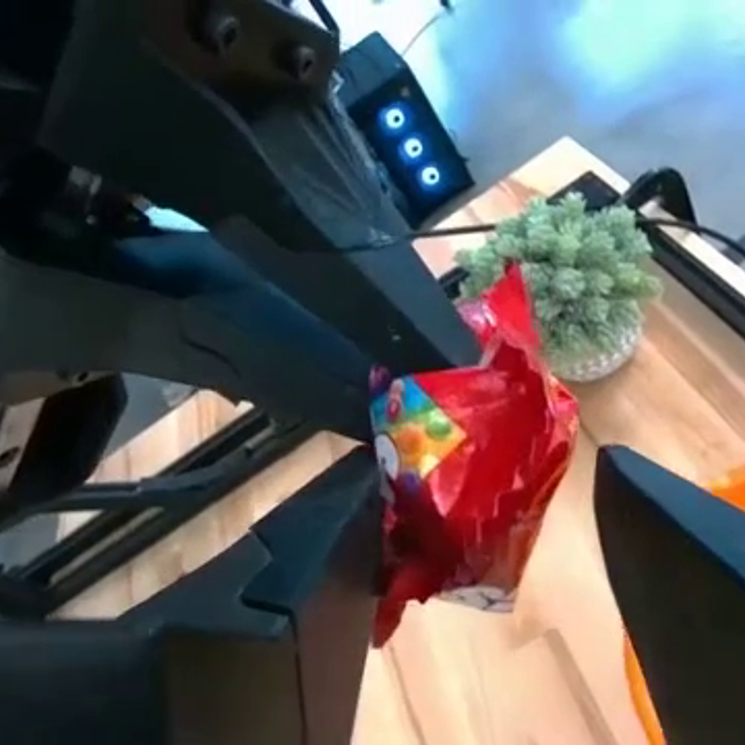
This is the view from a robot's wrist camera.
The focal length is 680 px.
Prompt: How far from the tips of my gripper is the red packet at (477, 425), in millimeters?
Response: Close to 21 millimeters.

